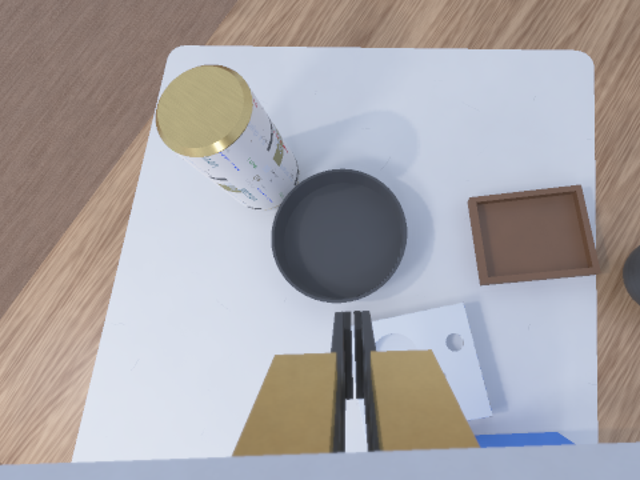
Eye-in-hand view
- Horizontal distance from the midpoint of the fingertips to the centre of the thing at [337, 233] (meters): 0.090 metres
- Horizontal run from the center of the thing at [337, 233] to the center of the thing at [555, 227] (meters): 0.154 metres
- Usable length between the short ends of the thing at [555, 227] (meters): 0.078 metres
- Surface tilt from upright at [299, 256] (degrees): 90°
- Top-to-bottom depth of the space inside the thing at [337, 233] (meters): 0.019 metres
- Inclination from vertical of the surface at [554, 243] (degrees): 90°
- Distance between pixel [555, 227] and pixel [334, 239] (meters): 0.181 metres
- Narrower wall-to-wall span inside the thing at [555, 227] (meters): 0.062 metres
